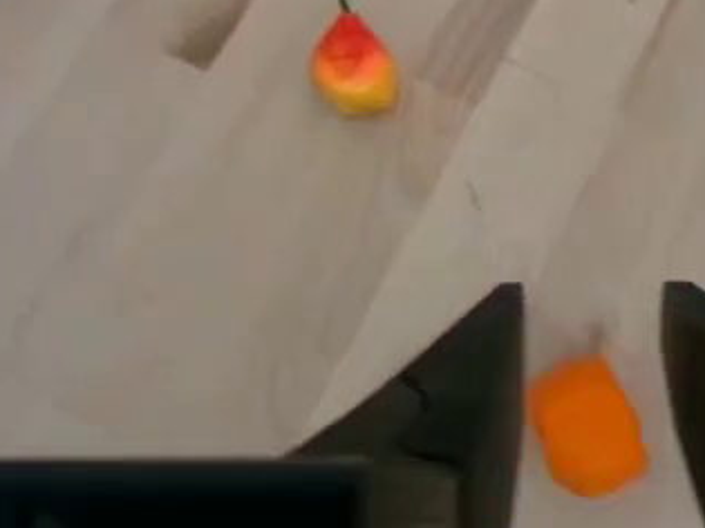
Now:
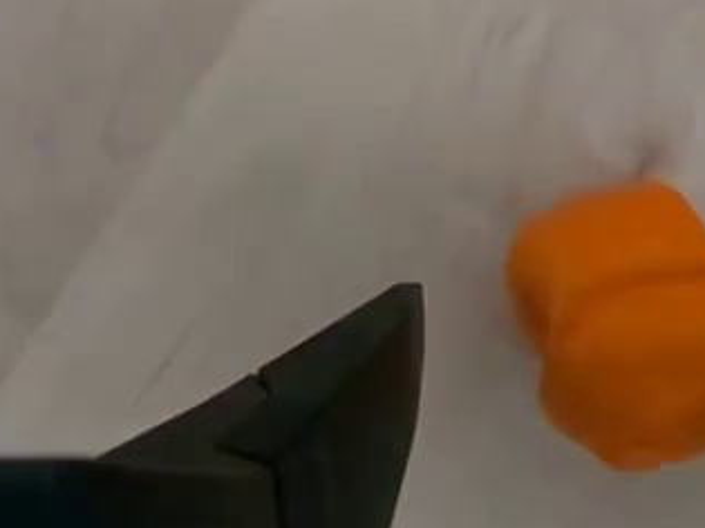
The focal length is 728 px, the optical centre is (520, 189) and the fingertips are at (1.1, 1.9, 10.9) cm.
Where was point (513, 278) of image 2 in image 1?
[531, 407]
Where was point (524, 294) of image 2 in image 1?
[535, 416]
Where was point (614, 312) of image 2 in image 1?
[576, 424]
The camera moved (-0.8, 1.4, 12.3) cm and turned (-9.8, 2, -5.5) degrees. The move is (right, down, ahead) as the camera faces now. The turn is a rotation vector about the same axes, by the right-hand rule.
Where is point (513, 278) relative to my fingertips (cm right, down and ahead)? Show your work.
In image 1: (531, 407)
Lens distortion: small
Without the rotation = (531, 407) rotated by (9.8, -2, 5.5) degrees = (491, 276)
Disparity in x = 491 - 513 = -22 px
Pixels from centre = 491 - 520 = -29 px
Depth = (focal length × move right - pixels from centre × move ahead) / disparity = (728 × (-0.8) - (-29) × 12.3) / (-22) = (-582.4 - (-356.7)) / (-22) = -225.7 / (-22) = 10.3 cm
Right of the camera = (x - centre x) × depth / focal length = (513 - 520) × 10.3 / 728 = -0.1 cm
Down from the camera = (y - centre y) × depth / focal length = (278 - 189) × 10.3 / 728 = 1.3 cm
From the fingertips = (right, down, depth) - fingertips = (-0.1, 1.3, 10.3) - (1.1, 1.9, 10.9) = (-1.2, -0.6, -0.6) cm
Between the fingers? yes
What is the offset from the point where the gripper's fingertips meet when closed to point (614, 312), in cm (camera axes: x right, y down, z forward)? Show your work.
In image 1: (576, 424)
Lens distortion: small
Without the rotation = (576, 424) rotated by (9.8, -2, 5.5) degrees = (533, 295)
Disparity in x = 533 - 614 = -81 px
Pixels from centre = 533 - 520 = 13 px
Depth = (focal length × move right - pixels from centre × move ahead) / disparity = (728 × (-0.8) - 13 × 12.3) / (-81) = (-582.4 - 159.9) / (-81) = -742.3 / (-81) = 9.2 cm
Right of the camera = (x - centre x) × depth / focal length = (614 - 520) × 9.2 / 728 = 1.2 cm
Down from the camera = (y - centre y) × depth / focal length = (312 - 189) × 9.2 / 728 = 1.6 cm
From the fingertips = (right, down, depth) - fingertips = (1.2, 1.6, 9.2) - (1.1, 1.9, 10.9) = (0.1, -0.3, -1.7) cm
Between the fingers? yes
